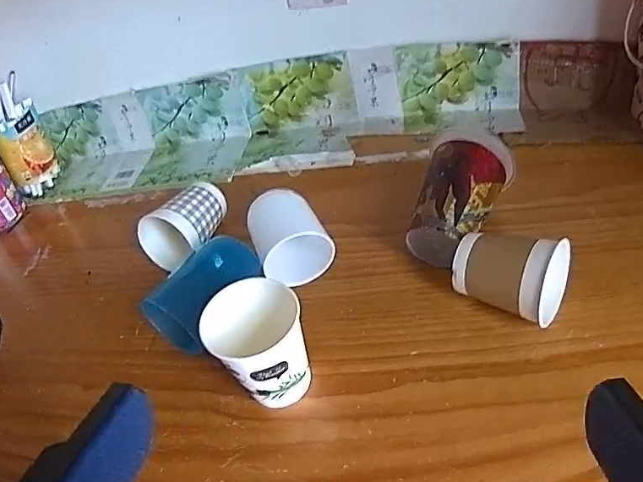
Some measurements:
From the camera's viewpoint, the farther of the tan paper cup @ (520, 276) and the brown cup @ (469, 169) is the brown cup.
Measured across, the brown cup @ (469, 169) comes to 2.6 in.
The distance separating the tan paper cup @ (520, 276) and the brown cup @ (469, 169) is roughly 4.9 in.
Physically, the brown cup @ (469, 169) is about 5.3 in in length.
